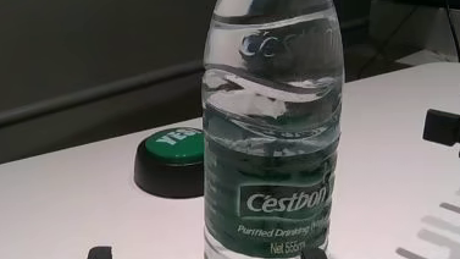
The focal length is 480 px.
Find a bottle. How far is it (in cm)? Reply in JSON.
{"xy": [273, 53], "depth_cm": 19.5}
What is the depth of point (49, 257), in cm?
35.0
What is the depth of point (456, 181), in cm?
42.6
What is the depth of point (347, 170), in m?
0.454
